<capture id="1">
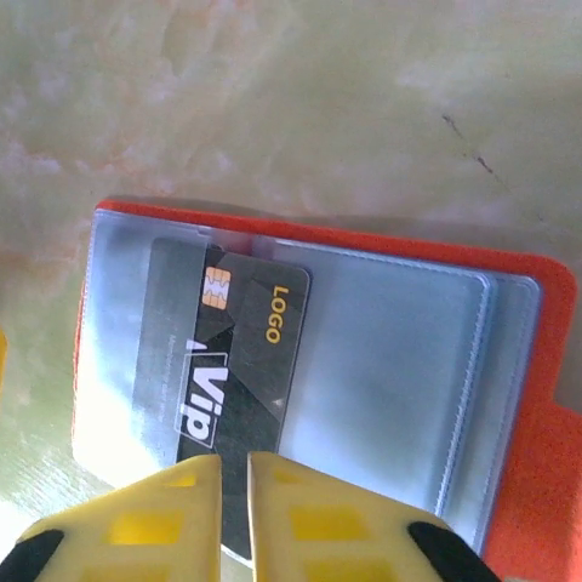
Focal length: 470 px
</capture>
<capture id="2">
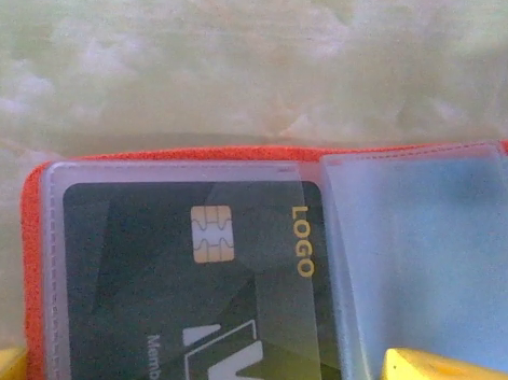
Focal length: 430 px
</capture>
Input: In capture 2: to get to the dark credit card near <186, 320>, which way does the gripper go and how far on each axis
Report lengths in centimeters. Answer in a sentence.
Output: Go 0.5 cm left, 1.5 cm up and 0.8 cm back.
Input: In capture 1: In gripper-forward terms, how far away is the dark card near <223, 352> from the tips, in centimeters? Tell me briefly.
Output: 4.9 cm.
